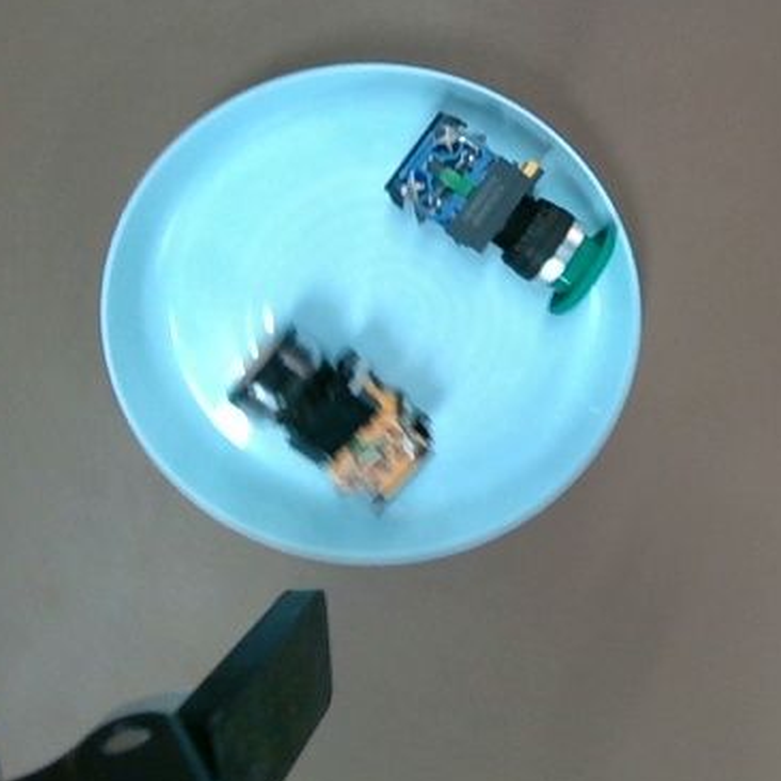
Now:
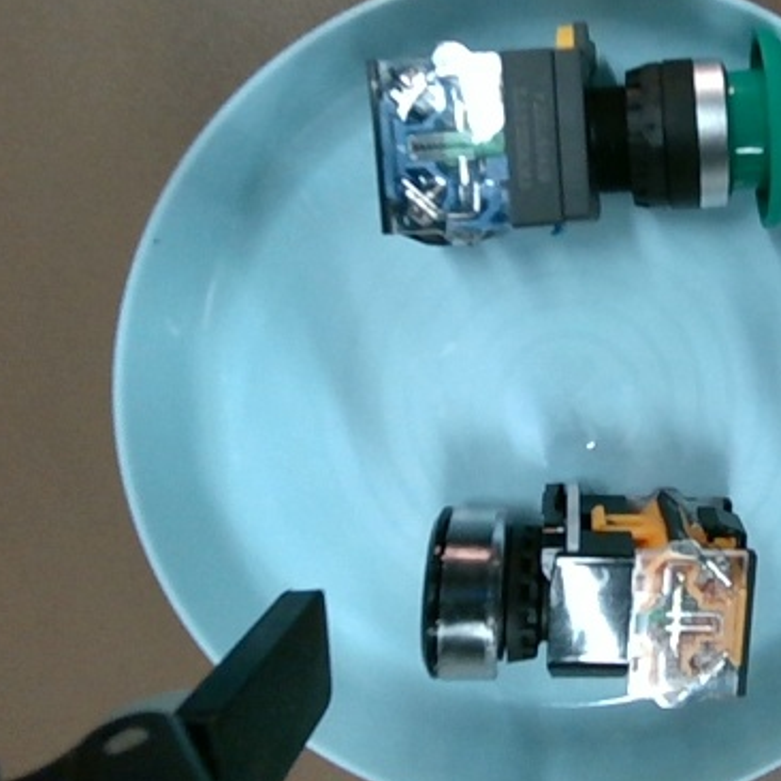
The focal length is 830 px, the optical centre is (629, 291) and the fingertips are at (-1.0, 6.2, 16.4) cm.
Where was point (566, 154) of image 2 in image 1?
[493, 220]
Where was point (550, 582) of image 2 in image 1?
[329, 401]
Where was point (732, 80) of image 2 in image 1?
[584, 241]
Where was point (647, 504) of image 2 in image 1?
[390, 392]
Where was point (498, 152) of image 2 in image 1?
[463, 194]
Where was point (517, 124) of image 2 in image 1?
[482, 191]
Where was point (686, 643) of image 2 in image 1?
[369, 473]
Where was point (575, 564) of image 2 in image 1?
[344, 399]
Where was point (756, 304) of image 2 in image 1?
[515, 337]
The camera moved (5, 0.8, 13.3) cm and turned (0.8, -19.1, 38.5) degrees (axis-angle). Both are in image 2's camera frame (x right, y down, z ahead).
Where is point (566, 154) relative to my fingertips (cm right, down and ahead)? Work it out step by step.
Match in image 1: (493, 220)
Lens distortion: small
Without the rotation = (493, 220) rotated by (-0.8, 19.1, -38.5) degrees = (741, 241)
Parallax in x = 741 - 566 = 175 px
Pixels from centre = 741 - 629 = 112 px
Depth = (focal length * move right - pixels from centre * move ahead) / parallax = (830 * 5 - 112 * 13.3) / 175 = (4150 - 1489.6) / 175 = 2660.4 / 175 = 15.2 cm
Right of the camera = (x - centre x) * depth / focal length = (566 - 629) * 15.2 / 830 = -1.2 cm
Down from the camera = (y - centre y) * depth / focal length = (154 - 291) * 15.2 / 830 = -2.5 cm
From the fingertips = (right, down, depth) - fingertips = (-1.2, -2.5, 15.2) - (-1.0, 6.2, 16.4) = (-0.2, -8.7, -1.2) cm
Between the fingers? no
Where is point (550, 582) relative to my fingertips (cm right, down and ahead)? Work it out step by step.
Match in image 1: (329, 401)
Lens distortion: small
Without the rotation = (329, 401) rotated by (-0.8, 19.1, -38.5) degrees = (728, 476)
Parallax in x = 728 - 550 = 178 px
Pixels from centre = 728 - 629 = 99 px
Depth = (focal length * move right - pixels from centre * move ahead) / parallax = (830 * 5 - 99 * 13.3) / 178 = (4150 - 1316.7) / 178 = 2833.3 / 178 = 15.9 cm
Right of the camera = (x - centre x) * depth / focal length = (550 - 629) * 15.9 / 830 = -1.5 cm
Down from the camera = (y - centre y) * depth / focal length = (582 - 291) * 15.9 / 830 = 5.6 cm
From the fingertips = (right, down, depth) - fingertips = (-1.5, 5.6, 15.9) - (-1.0, 6.2, 16.4) = (-0.5, -0.6, -0.5) cm
Between the fingers? yes
